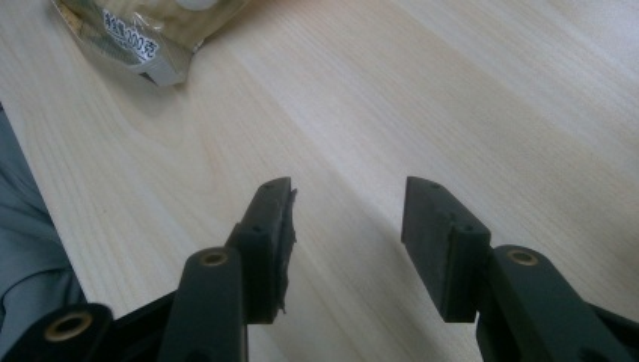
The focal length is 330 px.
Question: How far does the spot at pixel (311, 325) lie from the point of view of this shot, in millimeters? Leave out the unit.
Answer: 116

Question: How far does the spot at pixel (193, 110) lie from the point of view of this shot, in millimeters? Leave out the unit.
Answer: 158

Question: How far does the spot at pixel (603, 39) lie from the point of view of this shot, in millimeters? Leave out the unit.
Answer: 153

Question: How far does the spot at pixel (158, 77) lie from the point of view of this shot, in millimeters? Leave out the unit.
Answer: 157

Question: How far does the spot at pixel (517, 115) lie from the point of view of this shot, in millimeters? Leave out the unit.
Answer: 141

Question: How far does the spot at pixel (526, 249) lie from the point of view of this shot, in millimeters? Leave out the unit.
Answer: 69

